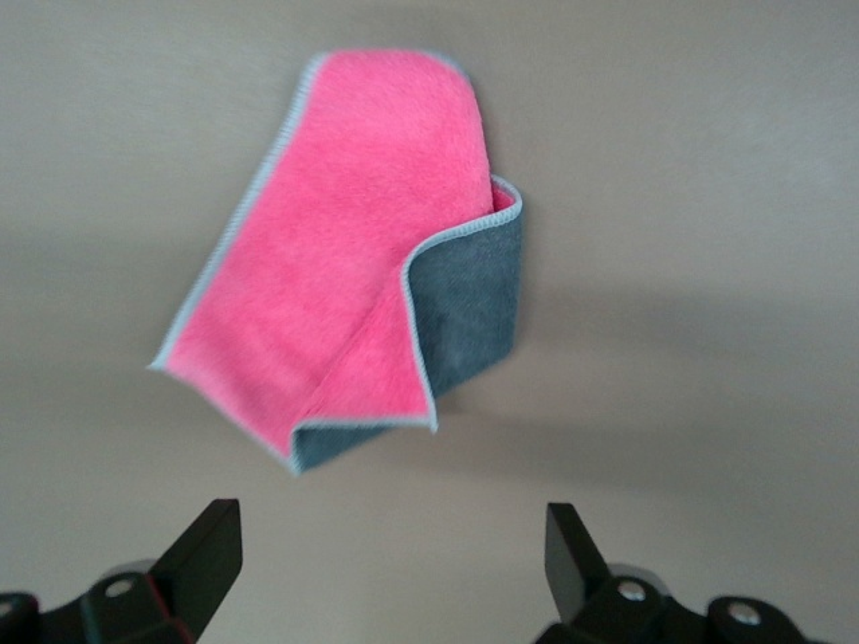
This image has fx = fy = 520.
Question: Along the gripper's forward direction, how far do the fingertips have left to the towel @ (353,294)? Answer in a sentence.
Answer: Along where the gripper points, the separation between its tips and the towel @ (353,294) is 0.123 meters.

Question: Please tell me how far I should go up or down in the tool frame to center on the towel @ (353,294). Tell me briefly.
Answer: Move 0.062 meters up.

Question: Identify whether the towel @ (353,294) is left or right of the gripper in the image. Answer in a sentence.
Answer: Compared with the jaws, the towel @ (353,294) is off to the left.

